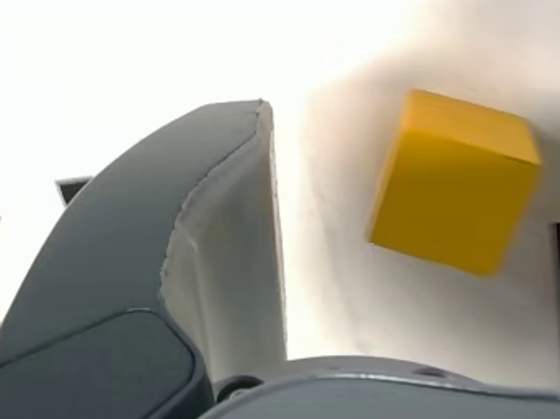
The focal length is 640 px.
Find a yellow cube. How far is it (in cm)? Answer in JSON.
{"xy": [459, 180], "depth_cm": 18.2}
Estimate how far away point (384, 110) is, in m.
0.222
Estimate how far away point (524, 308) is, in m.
0.238
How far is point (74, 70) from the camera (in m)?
0.248
